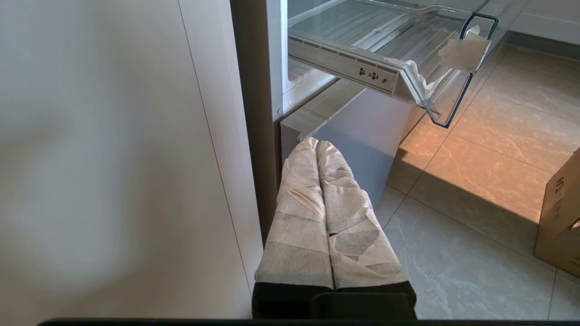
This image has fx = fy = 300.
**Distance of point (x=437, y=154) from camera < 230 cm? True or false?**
true

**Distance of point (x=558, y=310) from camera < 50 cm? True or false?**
false

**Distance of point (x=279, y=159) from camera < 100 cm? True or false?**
true

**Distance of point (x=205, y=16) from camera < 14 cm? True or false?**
false

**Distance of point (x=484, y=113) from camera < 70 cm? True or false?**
false

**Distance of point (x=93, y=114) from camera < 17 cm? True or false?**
false

